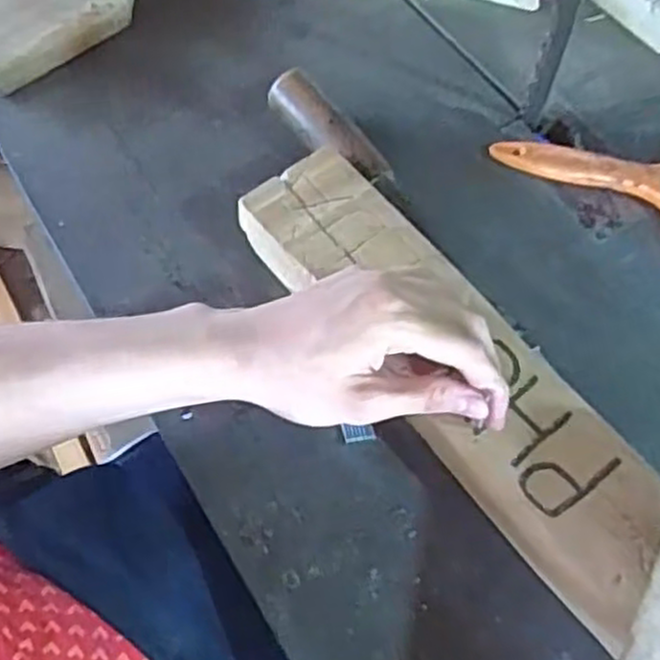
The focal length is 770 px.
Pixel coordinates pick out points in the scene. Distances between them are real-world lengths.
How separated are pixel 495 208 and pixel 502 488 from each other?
18.9cm

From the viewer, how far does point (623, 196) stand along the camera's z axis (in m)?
0.524

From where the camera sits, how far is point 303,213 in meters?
0.456

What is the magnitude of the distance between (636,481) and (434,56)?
1.072 feet

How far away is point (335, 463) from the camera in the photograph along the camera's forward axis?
0.430m

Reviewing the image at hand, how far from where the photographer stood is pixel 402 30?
578 millimetres

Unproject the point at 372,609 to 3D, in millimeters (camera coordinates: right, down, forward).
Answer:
(20, 142, 400)

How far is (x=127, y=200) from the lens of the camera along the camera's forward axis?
1.627 feet

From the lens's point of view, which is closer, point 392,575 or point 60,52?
point 392,575

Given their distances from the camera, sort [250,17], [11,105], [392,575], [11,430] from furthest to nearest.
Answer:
[250,17] > [11,105] > [392,575] > [11,430]

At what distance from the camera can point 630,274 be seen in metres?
0.494

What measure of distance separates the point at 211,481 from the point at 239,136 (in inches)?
9.49

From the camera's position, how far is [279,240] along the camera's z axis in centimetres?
45.0

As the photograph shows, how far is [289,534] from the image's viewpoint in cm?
41.3

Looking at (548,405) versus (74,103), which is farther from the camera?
(74,103)

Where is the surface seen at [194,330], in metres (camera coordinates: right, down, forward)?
(-0.069, 0.000, 0.383)

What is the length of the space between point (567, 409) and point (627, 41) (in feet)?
1.043

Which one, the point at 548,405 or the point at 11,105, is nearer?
the point at 548,405

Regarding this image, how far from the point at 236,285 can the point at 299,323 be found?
0.110 metres

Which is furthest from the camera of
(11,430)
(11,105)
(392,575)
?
(11,105)

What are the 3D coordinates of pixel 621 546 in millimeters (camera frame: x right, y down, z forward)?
(135, 102, 389)

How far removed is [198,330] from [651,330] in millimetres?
270

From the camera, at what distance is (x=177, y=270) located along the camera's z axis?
0.477 m
